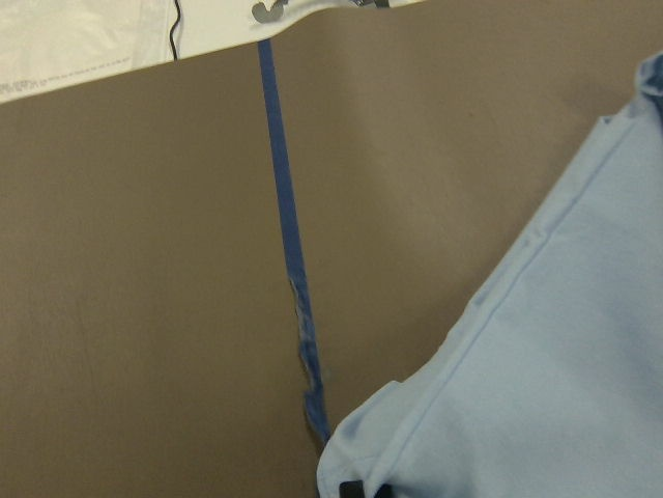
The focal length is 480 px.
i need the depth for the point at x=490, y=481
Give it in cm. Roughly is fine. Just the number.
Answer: 18
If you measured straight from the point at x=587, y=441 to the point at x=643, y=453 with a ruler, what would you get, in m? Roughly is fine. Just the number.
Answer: 0.02
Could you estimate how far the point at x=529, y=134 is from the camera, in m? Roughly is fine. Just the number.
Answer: 0.26
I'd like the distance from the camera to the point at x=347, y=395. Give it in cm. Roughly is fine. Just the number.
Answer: 23
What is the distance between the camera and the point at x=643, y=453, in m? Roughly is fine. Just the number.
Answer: 0.19
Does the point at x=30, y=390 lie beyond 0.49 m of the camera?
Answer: no
